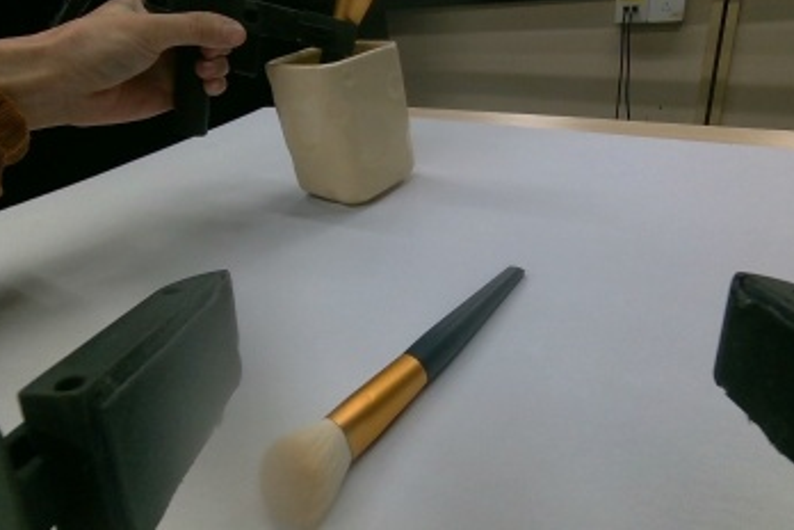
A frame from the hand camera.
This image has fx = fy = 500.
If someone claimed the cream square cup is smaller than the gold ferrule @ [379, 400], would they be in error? yes
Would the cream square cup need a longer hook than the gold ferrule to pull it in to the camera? yes
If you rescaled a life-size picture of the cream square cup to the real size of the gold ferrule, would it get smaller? yes
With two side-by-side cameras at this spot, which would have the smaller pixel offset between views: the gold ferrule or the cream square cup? the cream square cup
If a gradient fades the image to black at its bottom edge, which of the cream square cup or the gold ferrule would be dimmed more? the gold ferrule
